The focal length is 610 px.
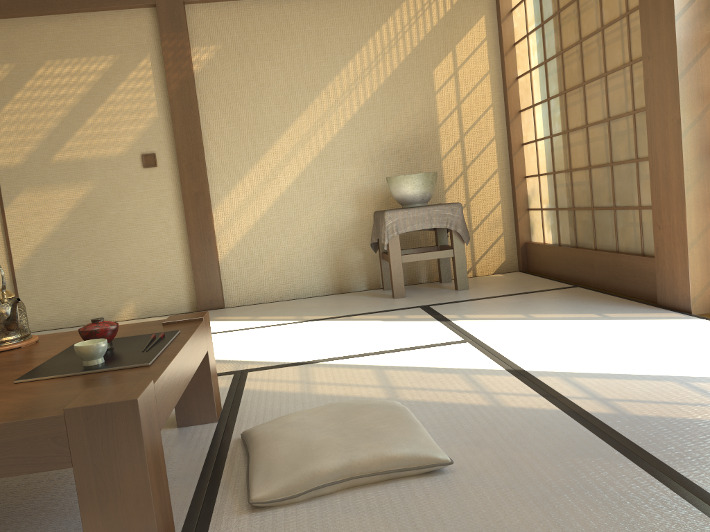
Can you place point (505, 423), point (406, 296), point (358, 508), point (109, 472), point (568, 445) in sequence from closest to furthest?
1. point (109, 472)
2. point (358, 508)
3. point (568, 445)
4. point (505, 423)
5. point (406, 296)

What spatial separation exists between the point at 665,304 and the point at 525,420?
1636 millimetres

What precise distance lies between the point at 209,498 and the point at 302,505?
247 mm

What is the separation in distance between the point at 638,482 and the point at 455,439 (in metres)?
0.48

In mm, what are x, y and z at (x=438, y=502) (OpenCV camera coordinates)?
(180, 509, 1321)

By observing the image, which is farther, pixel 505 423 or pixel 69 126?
pixel 69 126

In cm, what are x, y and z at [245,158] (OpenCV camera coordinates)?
(-81, -80, 458)

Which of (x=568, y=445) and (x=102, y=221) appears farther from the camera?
(x=102, y=221)

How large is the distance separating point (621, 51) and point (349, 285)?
2.44 m

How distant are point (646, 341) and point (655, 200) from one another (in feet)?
2.91

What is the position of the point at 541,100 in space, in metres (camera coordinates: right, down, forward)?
(1.31, -1.16, 4.30)

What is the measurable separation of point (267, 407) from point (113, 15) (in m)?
3.54

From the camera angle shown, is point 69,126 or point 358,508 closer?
point 358,508

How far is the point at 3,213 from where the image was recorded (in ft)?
14.5

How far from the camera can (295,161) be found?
4.62 meters

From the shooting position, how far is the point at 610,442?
153 centimetres

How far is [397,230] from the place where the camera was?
160 inches

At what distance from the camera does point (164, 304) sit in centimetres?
461

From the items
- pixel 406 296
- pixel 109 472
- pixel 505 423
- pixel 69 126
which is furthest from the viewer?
pixel 69 126

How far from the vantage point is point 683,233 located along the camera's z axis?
2.77 metres

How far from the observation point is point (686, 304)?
2.81m

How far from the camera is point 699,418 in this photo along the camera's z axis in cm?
161

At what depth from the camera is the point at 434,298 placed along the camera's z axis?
13.0 ft
